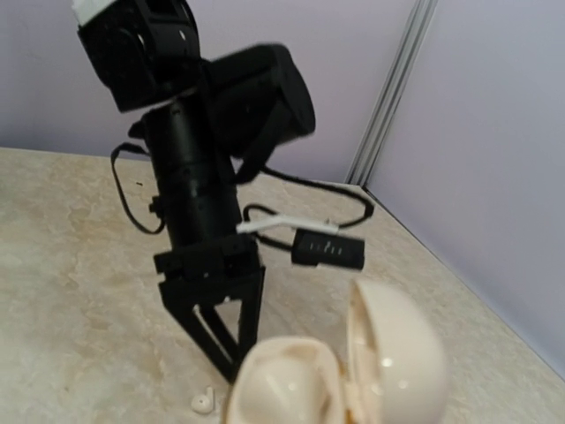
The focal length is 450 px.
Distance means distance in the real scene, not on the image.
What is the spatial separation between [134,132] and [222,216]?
0.334ft

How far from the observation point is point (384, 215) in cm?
86.1

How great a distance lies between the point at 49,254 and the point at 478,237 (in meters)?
0.65

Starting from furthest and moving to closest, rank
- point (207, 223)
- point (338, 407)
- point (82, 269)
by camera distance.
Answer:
point (82, 269)
point (207, 223)
point (338, 407)

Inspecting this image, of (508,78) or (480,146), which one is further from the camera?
(480,146)

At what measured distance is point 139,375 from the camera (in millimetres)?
363

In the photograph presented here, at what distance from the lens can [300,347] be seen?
0.10m

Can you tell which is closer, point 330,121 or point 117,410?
point 117,410

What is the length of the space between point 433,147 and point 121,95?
67.7cm

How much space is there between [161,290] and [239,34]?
58.1 centimetres

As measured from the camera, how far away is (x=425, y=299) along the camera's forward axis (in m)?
0.62

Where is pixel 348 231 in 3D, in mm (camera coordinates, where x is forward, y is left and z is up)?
(743, -116, -33)

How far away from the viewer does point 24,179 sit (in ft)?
1.88

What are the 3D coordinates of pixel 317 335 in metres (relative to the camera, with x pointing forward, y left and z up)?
(0.484, -0.043, -0.135)

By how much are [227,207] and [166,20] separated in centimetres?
14.3

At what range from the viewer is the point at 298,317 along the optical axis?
50.4 cm

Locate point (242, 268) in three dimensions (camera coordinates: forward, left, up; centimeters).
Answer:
(30.0, 2.4, -3.7)

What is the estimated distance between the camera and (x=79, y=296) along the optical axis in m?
0.42

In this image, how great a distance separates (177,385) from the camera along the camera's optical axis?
368mm

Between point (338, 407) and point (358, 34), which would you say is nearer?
point (338, 407)

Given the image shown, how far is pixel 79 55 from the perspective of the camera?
659 millimetres

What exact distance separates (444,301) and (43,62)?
0.71 meters

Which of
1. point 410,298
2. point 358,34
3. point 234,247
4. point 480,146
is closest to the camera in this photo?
point 234,247
